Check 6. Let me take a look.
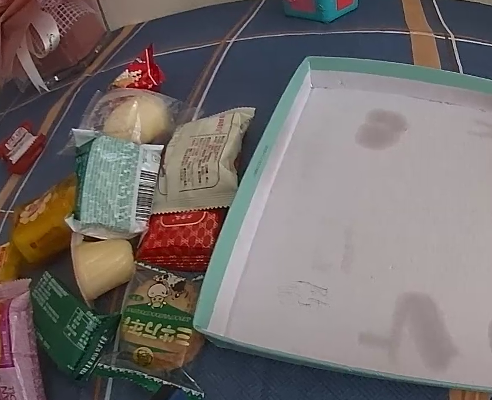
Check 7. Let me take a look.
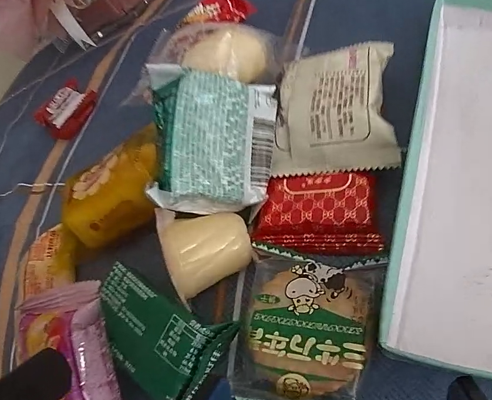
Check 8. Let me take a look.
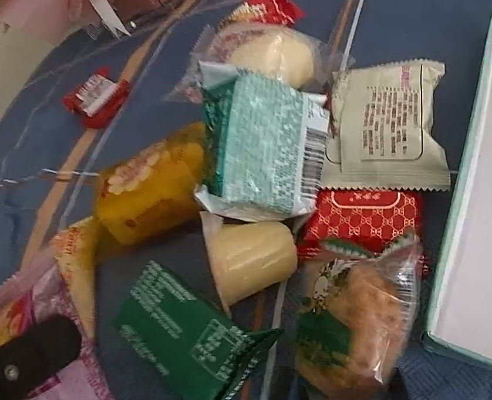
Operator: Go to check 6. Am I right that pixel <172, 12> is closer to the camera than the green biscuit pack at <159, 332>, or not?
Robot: no
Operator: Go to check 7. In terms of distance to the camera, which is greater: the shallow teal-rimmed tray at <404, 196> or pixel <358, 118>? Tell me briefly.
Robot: Pixel <358, 118>.
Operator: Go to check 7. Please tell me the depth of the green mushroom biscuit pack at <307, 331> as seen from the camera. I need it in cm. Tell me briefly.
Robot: That's 12.4 cm.
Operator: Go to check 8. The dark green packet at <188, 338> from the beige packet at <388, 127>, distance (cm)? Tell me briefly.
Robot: approx 12.9 cm
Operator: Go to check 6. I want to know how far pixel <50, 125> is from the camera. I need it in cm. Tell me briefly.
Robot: Close to 40.6 cm.
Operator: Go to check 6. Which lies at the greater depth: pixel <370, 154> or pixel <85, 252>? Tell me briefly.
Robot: The farther one is pixel <370, 154>.
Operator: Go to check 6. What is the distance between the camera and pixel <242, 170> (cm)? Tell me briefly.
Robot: 25.9 cm.
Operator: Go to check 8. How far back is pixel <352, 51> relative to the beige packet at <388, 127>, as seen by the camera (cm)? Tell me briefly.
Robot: 8.2 cm behind.
